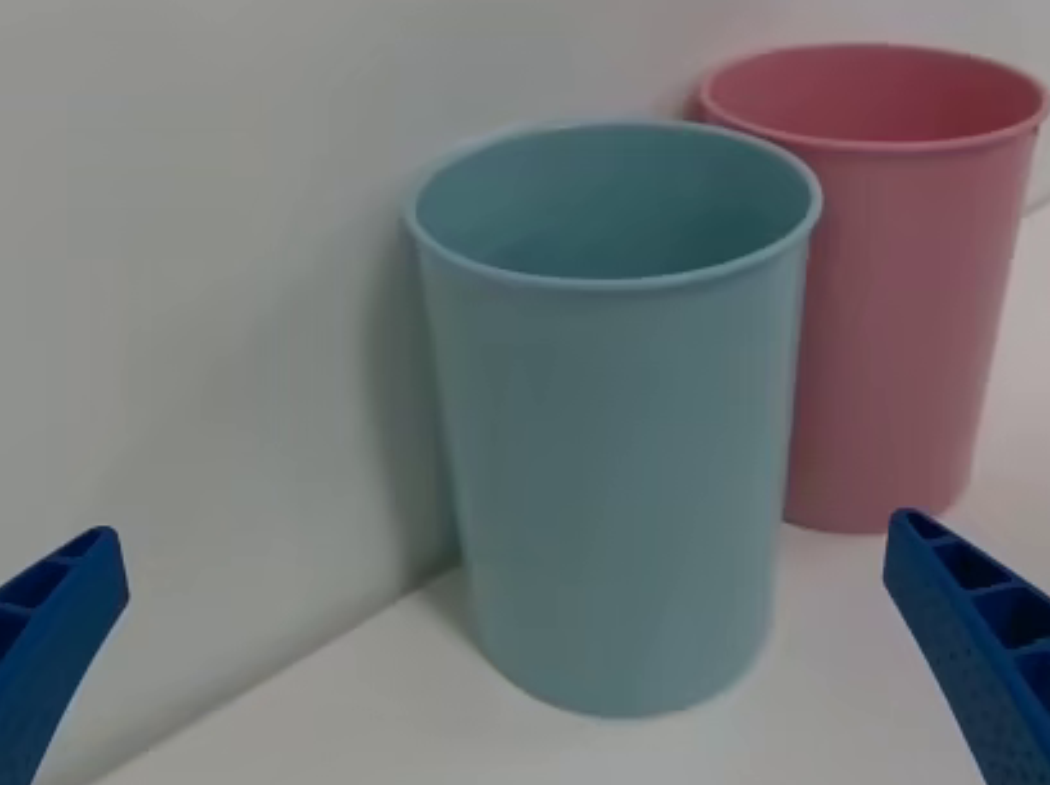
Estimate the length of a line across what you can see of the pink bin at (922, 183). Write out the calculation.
Real size ≈ 25.7 cm
Edge pixels: (861, 44), (959, 496)
Apparent size = sqrt((959 - 861)^2 + (496 - 44)^2) = 463 px
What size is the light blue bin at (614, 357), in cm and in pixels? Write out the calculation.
Real size ≈ 26.8 cm
Edge pixels: (552, 701), (625, 123)
Apparent size = sqrt((625 - 552)^2 + (701 - 123)^2) = 583 px
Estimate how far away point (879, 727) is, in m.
0.434
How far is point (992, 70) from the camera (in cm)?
52.8
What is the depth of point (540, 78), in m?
0.481
